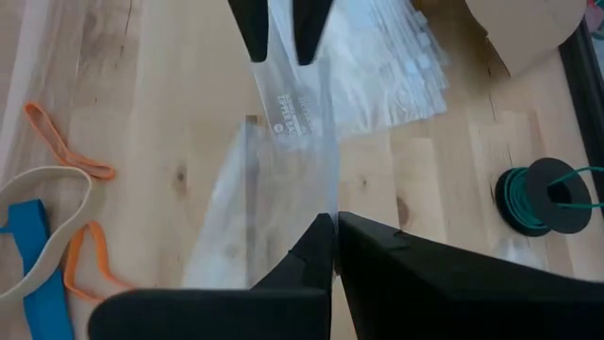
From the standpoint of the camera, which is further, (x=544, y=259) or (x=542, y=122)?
(x=542, y=122)

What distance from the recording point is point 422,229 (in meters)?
0.269

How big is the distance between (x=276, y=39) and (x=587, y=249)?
366 millimetres

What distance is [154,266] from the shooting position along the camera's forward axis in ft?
0.728

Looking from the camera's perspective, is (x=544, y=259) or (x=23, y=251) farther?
(x=544, y=259)

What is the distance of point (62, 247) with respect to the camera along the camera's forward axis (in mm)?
206

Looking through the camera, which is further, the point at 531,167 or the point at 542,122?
the point at 542,122

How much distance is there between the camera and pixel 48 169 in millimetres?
214

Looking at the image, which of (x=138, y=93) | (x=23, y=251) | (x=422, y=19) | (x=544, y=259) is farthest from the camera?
(x=422, y=19)

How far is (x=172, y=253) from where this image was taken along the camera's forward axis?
0.743 ft

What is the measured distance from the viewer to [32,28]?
9.61 inches

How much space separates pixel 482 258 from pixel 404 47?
0.956 feet

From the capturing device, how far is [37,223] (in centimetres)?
19.8

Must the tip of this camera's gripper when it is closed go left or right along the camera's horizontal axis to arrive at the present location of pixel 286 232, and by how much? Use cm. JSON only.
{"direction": "left", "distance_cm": 2.5}

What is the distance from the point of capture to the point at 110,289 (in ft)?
0.696

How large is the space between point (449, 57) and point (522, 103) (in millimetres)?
95

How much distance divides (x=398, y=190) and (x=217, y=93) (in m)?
0.180

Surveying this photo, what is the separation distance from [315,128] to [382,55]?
0.349ft

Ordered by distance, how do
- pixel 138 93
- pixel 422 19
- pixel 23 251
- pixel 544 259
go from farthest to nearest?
1. pixel 422 19
2. pixel 544 259
3. pixel 138 93
4. pixel 23 251

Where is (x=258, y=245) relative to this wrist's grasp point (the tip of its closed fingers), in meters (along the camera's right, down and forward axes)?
(-0.047, 0.039, 0.131)

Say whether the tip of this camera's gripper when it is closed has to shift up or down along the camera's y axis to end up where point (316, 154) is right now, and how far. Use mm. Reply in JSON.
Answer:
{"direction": "up", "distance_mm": 33}

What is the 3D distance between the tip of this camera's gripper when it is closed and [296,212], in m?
0.144

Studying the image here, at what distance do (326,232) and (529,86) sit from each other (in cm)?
36.5

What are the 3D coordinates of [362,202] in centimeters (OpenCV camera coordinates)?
(5.1, 2.7, 26.4)

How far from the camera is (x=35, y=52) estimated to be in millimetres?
240

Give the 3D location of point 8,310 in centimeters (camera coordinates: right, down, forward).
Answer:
(-19.3, 9.1, 19.9)

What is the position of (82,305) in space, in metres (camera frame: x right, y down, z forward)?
(-0.152, 0.092, 0.207)
